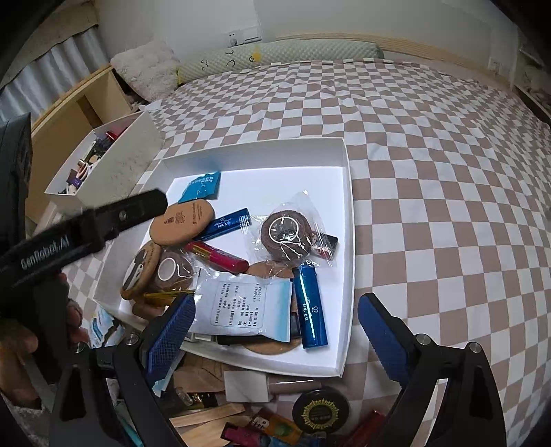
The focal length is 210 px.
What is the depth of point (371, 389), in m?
0.14
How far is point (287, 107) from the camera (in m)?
0.41
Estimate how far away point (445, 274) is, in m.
0.18
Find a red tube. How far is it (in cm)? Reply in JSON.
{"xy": [226, 261], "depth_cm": 21.3}
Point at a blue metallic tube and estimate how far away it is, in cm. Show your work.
Location: (305, 281)
Endpoints: (297, 307), (320, 303)
Span in the image = √((320 − 297)² + (307 − 303)²) = 23 px
Real span ≈ 2.1 cm
Distance = focal length × real span ÷ span in the image = 210 × 2.1 ÷ 23 = 19.2 cm
